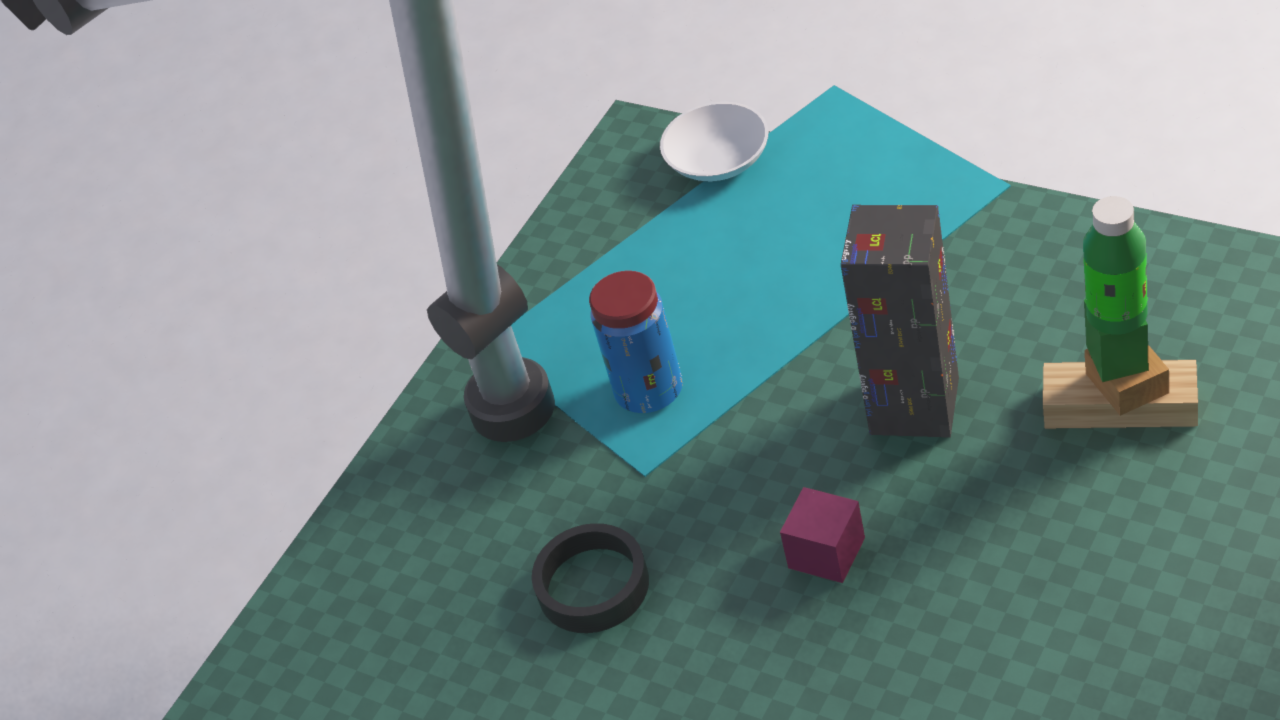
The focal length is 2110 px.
If I'm looking through this camera, how far away is the box at (901, 319)? (in m) Round it.
1.7 m.

Work out how far the block at (1095, 411) is from the camera's viewpoint. (in m) Round it.
About 1.7 m.

Given 1 m, is the bottle at (1115, 268) nearer the camera than that? Yes or no?
no

So how far away from us is the spot at pixel (415, 166) in this picture? (in m) Round it.
3.1 m from the camera.

From the camera's point of view, which is nearer: the spot at pixel (814, 527) or the spot at pixel (1017, 108)?
The spot at pixel (814, 527), it seems.

Report the point-to-point distance between the spot at pixel (814, 527) and the bottle at (1115, 268). (in m) Round it.
Around 0.3 m, point to point.

How far off is the spot at pixel (1077, 261) from the spot at pixel (911, 270)? (in m) Round it.
It's about 0.3 m.

